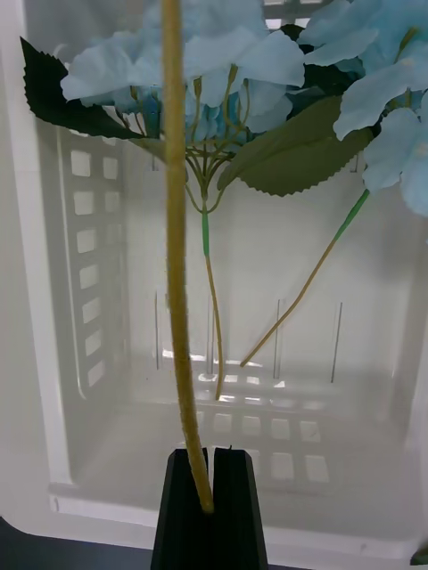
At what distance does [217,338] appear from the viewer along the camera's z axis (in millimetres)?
316

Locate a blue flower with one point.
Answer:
[191, 44]

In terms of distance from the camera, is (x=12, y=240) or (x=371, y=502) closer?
(x=371, y=502)

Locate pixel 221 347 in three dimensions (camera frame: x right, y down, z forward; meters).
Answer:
(0.009, 0.057, 0.317)

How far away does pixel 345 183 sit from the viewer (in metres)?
0.271

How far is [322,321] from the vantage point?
0.299 metres

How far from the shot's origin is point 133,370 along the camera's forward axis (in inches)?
13.10

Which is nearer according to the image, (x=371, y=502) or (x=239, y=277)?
(x=371, y=502)

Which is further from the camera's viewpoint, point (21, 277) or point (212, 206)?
point (21, 277)

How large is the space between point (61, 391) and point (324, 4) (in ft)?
1.013

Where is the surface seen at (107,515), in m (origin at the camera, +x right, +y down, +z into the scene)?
(-0.072, 0.158, 0.237)

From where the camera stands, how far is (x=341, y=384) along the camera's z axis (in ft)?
1.012

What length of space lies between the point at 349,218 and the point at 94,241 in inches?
7.71

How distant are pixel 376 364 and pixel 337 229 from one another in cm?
12.3

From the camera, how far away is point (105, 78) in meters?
0.183

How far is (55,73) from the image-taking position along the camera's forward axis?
0.191 metres

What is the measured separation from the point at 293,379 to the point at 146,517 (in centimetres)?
16.0

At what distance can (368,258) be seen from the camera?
0.281m
